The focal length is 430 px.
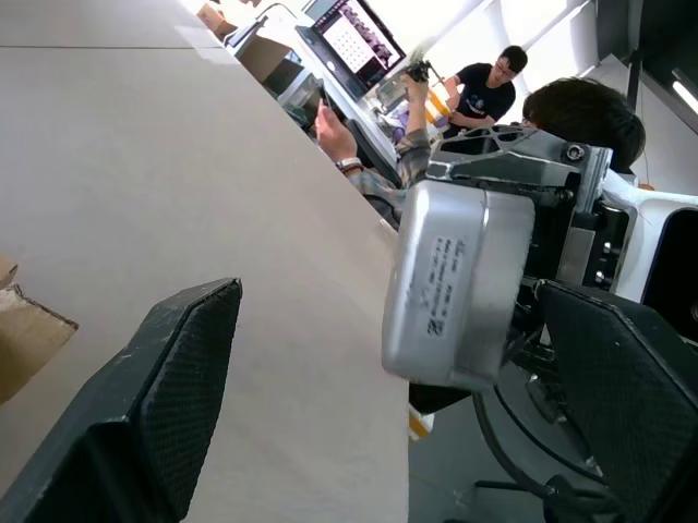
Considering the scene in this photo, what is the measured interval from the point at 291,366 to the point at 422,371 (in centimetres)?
19.5

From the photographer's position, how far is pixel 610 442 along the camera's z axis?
0.072 meters

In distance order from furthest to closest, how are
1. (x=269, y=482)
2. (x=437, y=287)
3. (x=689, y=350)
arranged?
(x=269, y=482) → (x=437, y=287) → (x=689, y=350)

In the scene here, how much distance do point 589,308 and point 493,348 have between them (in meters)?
0.025

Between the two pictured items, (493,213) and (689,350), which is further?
(493,213)

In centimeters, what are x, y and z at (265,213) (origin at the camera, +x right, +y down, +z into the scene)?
(-7.4, -4.7, 38.9)

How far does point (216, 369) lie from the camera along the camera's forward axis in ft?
0.279

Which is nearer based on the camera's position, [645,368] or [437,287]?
[645,368]

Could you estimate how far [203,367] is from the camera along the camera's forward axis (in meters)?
0.078

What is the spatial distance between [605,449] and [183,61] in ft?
1.705

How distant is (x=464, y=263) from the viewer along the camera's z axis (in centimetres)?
9.5

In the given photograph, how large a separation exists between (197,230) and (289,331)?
95mm

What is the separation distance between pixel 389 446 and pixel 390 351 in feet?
0.807

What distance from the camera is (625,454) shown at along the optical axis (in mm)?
68

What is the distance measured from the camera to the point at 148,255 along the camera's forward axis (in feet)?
0.802

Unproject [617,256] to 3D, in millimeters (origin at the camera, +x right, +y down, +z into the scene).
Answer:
(80, -2, 126)

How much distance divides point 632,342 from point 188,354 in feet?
0.238

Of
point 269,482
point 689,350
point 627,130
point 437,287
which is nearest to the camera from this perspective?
point 689,350

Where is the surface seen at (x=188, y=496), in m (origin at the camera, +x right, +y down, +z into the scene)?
(-0.026, 0.038, 0.070)

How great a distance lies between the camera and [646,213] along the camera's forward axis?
12.4 centimetres

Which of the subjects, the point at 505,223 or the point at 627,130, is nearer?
the point at 505,223

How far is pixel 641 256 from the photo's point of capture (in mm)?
120

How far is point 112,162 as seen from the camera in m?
0.272
